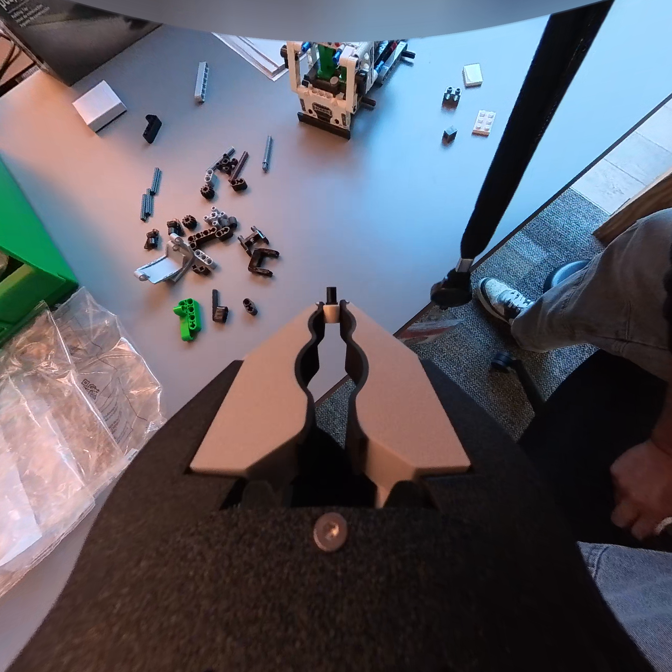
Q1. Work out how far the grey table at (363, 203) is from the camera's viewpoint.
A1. Roughly 27 centimetres.

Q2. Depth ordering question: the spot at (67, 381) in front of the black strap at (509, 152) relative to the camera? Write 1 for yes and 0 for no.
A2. 0

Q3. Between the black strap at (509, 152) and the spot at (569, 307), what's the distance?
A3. It's about 47 centimetres.

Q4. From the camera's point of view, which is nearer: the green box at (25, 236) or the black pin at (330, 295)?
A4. Looks like the black pin.

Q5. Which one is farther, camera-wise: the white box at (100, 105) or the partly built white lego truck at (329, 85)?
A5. The white box, by depth.

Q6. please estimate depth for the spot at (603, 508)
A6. 30 centimetres or so.

